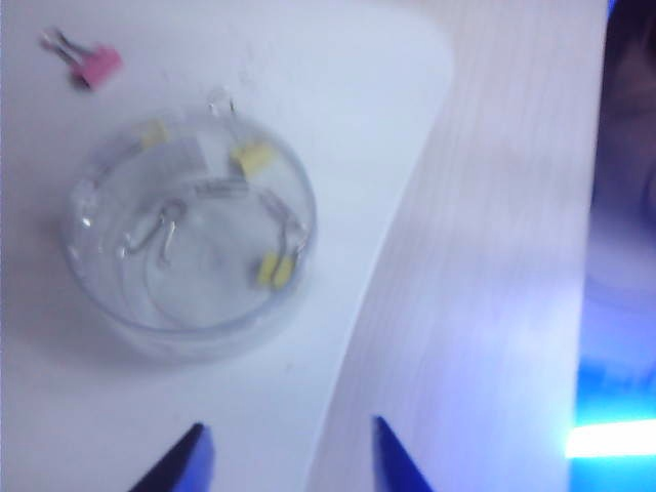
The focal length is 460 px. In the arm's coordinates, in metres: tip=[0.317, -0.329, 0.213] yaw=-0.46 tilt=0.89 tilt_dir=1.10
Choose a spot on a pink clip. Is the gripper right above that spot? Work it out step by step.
Pink clip: at (95, 67)
Spot straight below the gripper: (310, 435)
Error right in the image ≈ -0.132 m
Error up in the image ≈ 0.196 m
Image right, in the arm's axes = (cos(yaw), sin(yaw)) = (cos(-0.46), sin(-0.46)) = (0.896, -0.444)
Image up, in the arm's axes = (-sin(yaw), cos(yaw)) = (0.444, 0.896)
Move = error right × image right + error up × image up = -0.132 × (0.896, -0.444) + 0.196 × (0.444, 0.896) = (-0.031, 0.234) m
Goal = tip + move = (0.317, -0.329) + (-0.031, 0.234) = (0.286, -0.095) m
Length of the move = √((-0.031)² + 0.234²) = 0.236 m
Lined up (within 0.02 m)? 0.236 ≥ 0.02, so no
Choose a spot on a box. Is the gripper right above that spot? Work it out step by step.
Box: at (190, 236)
Spot straight below the gripper: (310, 435)
Error right in the image ≈ -0.069 m
Error up in the image ≈ 0.098 m
Image right, in the arm's axes = (cos(yaw), sin(yaw)) = (cos(-0.46), sin(-0.46)) = (0.896, -0.444)
Image up, in the arm's axes = (-sin(yaw), cos(yaw)) = (0.444, 0.896)
Move = error right × image right + error up × image up = -0.069 × (0.896, -0.444) + 0.098 × (0.444, 0.896) = (-0.018, 0.118) m
Goal = tip + move = (0.317, -0.329) + (-0.018, 0.118) = (0.299, -0.211) m
Length of the move = √((-0.018)² + 0.118²) = 0.119 m
Lined up (within 0.02 m)? 0.119 ≥ 0.02, so no
